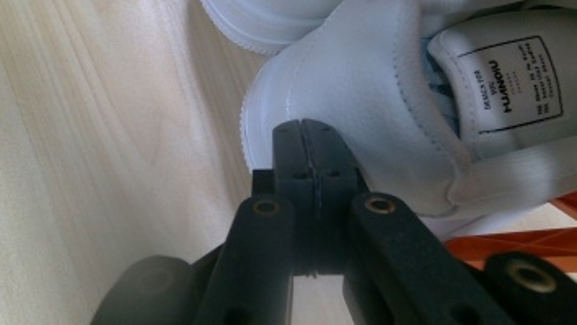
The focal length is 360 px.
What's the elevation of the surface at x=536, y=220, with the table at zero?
0.0 cm

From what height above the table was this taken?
18.6 cm

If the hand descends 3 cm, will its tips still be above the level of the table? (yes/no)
yes

